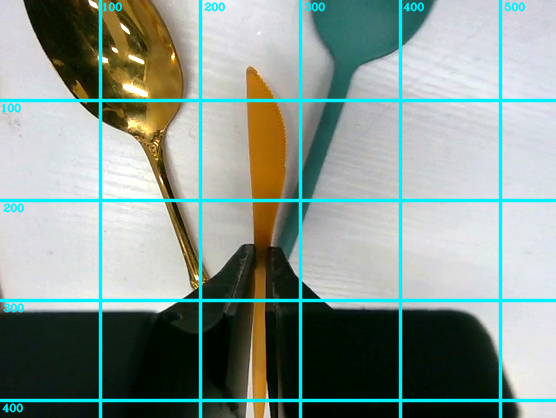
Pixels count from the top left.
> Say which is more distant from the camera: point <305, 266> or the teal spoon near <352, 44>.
Point <305, 266>
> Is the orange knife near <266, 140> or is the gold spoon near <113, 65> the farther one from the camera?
The orange knife
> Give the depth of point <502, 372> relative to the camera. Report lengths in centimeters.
3 centimetres
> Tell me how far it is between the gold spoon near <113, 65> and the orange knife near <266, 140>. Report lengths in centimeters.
6 centimetres
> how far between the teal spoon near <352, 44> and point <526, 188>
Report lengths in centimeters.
11 centimetres
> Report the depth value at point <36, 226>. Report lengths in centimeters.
16 centimetres
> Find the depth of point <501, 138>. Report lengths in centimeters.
15 centimetres
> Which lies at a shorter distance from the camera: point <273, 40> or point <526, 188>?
Point <273, 40>
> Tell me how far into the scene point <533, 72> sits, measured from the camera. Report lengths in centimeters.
13 centimetres
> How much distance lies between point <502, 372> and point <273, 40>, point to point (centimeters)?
13 centimetres
